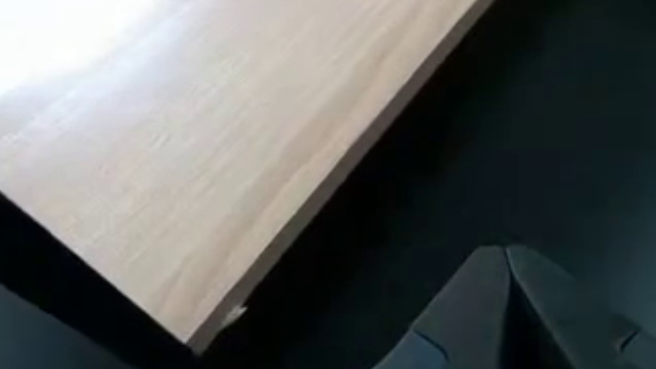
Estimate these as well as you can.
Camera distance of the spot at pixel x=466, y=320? 7.5 centimeters.
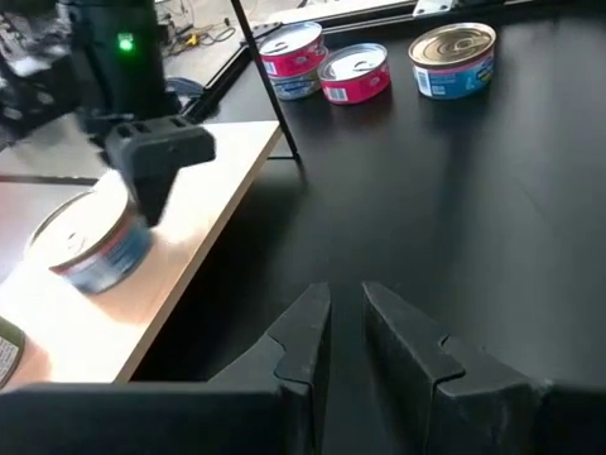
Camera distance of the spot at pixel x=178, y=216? 37.2 centimeters.
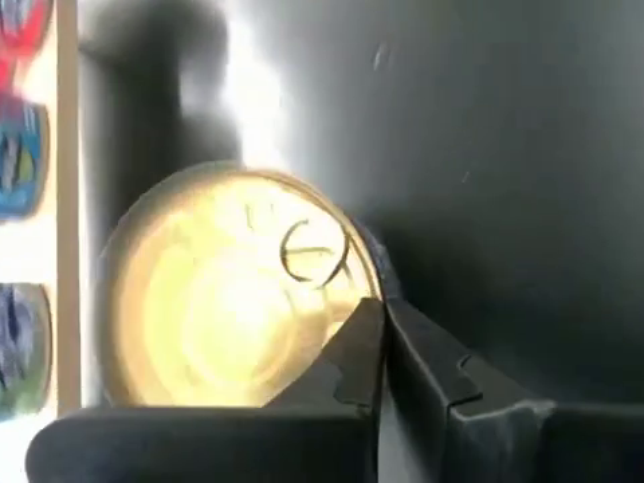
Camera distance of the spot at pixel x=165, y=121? 25.3 centimeters.
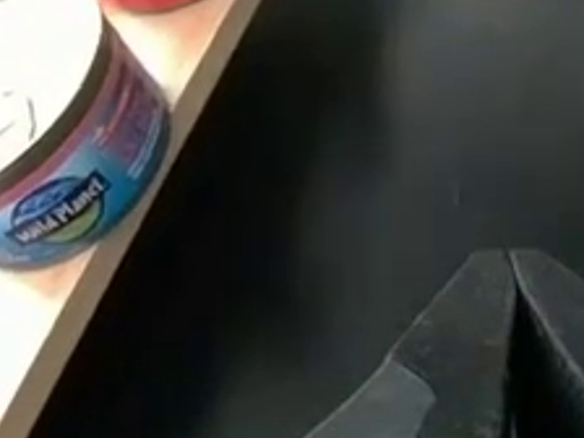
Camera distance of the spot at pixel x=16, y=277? 28.2 centimeters.
